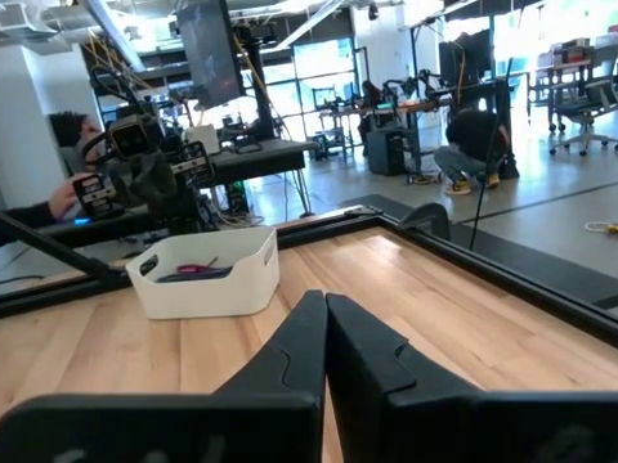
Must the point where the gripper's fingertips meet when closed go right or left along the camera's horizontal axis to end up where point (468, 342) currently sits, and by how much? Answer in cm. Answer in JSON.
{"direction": "right", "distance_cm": 15.4}

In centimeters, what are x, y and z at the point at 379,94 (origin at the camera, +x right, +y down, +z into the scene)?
(83.3, -164.0, 504.9)

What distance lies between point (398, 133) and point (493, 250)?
2527 mm

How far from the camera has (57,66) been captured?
4.844 m

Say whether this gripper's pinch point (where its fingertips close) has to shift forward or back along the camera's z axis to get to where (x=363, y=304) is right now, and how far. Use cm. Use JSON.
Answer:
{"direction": "forward", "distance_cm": 42.3}

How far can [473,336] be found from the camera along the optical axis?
0.434 metres

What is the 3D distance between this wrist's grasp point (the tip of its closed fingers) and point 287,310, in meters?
0.446

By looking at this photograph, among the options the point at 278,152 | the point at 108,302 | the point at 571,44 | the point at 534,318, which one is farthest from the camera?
the point at 571,44

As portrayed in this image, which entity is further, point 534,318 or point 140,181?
point 140,181

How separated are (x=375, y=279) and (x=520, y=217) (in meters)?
2.916

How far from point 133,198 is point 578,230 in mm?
2932

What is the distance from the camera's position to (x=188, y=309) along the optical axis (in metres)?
0.548

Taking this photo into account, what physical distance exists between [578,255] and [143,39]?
459.6 centimetres

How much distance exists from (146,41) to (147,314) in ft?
15.969

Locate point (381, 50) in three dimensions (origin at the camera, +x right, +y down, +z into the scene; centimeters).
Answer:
(87.0, -217.7, 507.4)

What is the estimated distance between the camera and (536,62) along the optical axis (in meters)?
4.653

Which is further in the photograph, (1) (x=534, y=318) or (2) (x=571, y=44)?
(2) (x=571, y=44)

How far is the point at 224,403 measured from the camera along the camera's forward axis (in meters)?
0.035

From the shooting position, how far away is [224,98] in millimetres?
1067

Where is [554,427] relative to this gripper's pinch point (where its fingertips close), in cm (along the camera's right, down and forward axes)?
(1.6, -0.2, -7.2)

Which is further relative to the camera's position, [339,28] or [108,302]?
[339,28]

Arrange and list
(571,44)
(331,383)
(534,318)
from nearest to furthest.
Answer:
(331,383), (534,318), (571,44)

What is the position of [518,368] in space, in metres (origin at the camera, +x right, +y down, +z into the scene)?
(0.186, 0.122, 0.378)

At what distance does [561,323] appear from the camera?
432mm

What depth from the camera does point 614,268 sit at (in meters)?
2.214

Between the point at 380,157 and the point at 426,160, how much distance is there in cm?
52.8

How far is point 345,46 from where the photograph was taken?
5055 mm
